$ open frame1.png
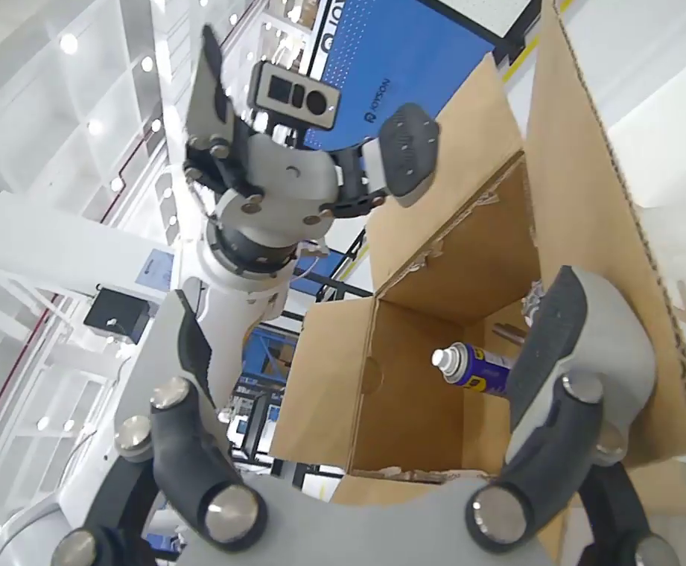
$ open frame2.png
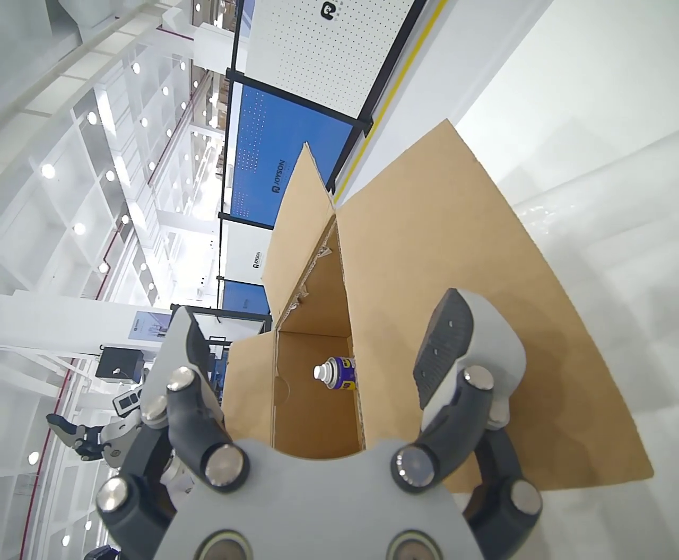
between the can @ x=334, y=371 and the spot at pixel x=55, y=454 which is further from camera The spot at pixel x=55, y=454.
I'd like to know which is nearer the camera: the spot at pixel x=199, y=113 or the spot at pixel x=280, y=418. The spot at pixel x=280, y=418.
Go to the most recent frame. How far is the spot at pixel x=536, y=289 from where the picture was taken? About 10.6 centimeters.
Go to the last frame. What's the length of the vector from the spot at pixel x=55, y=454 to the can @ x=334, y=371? About 559.1 centimeters.
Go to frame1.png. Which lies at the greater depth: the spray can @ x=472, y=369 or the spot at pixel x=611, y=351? The spray can @ x=472, y=369.
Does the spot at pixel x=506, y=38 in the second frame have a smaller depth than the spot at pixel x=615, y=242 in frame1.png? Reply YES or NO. NO.
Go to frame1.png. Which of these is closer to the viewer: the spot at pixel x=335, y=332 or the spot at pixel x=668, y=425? The spot at pixel x=668, y=425.
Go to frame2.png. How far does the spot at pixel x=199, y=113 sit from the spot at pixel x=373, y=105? About 578.9 centimeters.
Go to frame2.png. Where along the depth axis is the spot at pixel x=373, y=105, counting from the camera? About 190.6 centimeters.
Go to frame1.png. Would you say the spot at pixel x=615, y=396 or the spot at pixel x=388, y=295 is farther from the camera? The spot at pixel x=388, y=295.
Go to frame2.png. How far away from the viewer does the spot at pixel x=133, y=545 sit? About 5.3 centimeters.
